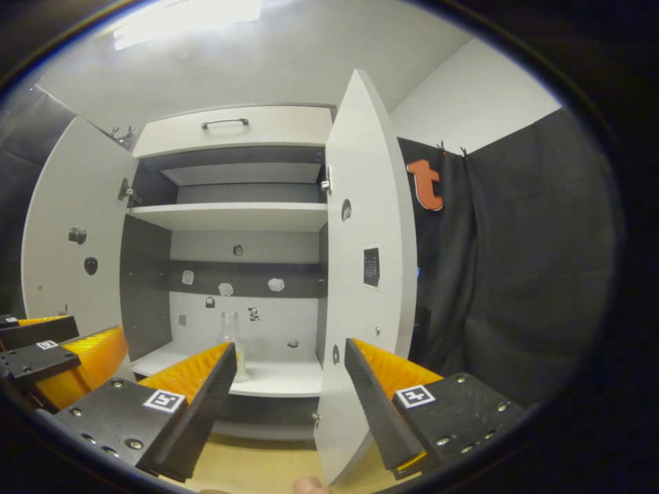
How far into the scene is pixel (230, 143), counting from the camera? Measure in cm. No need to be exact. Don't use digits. forty-two centimetres
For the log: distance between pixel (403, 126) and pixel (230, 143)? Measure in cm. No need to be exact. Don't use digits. one hundred sixty-one centimetres
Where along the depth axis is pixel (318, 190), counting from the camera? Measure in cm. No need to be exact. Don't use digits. sixty-eight centimetres
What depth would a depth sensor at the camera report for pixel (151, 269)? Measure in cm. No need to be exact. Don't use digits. forty-nine centimetres
